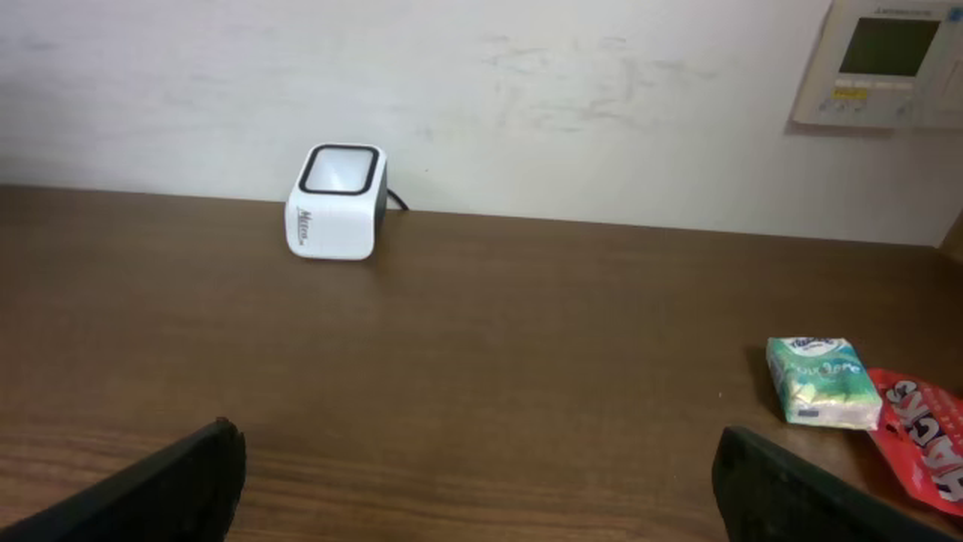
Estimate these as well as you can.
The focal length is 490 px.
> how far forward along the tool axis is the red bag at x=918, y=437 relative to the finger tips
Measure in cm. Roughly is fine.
approximately 16 centimetres
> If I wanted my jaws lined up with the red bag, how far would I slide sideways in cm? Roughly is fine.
27 centimetres right
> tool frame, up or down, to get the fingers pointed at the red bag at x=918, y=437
down
